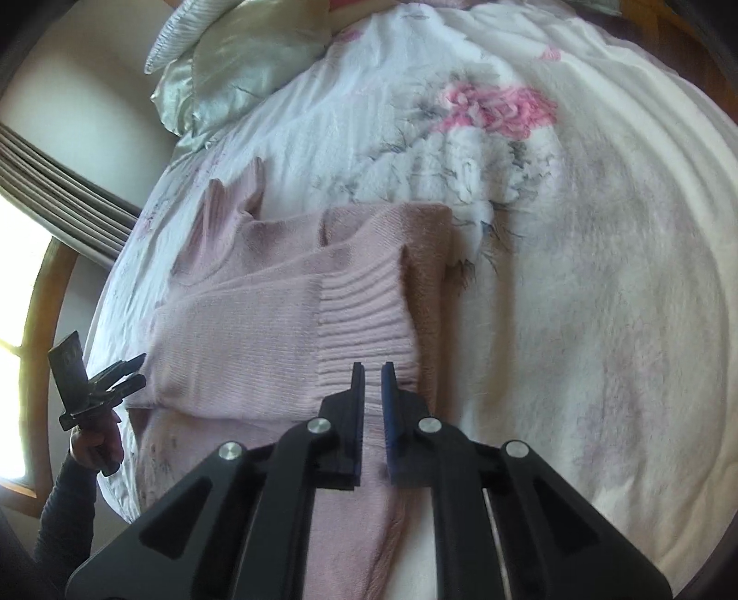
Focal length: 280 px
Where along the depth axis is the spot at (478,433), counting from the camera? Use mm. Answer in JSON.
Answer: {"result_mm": 137}
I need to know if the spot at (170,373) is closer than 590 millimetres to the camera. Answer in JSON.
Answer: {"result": true}
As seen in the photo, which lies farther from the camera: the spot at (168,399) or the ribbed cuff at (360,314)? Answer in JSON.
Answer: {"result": "spot at (168,399)"}
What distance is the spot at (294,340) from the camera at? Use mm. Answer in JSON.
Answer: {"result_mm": 196}
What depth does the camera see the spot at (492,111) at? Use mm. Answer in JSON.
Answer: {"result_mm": 192}
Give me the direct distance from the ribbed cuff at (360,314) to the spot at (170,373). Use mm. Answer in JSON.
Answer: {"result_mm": 255}
